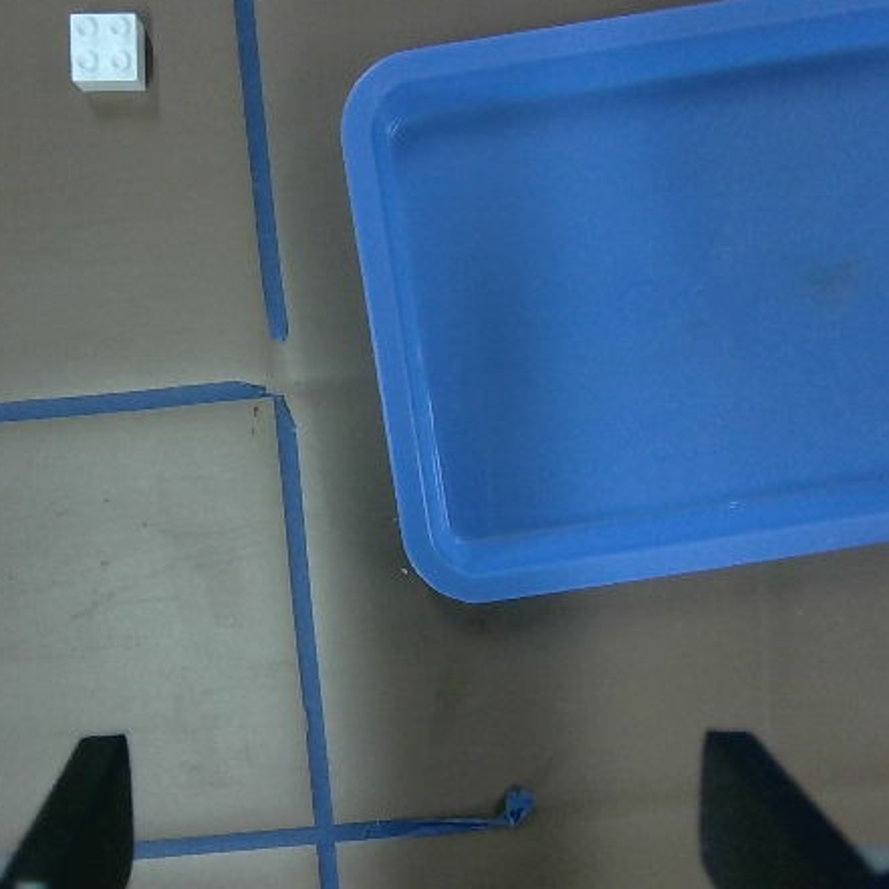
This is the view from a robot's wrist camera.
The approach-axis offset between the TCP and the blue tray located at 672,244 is 0.327 m.
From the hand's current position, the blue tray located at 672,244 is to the right.
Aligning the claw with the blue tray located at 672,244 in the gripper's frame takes 0.153 m to the right and 0.107 m up.
